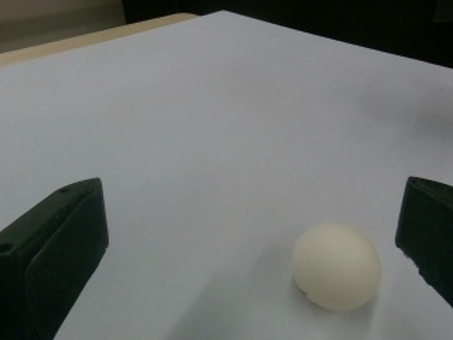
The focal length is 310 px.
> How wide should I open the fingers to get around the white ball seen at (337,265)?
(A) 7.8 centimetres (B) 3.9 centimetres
B
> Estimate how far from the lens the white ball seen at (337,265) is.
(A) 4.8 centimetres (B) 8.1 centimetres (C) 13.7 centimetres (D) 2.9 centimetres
C
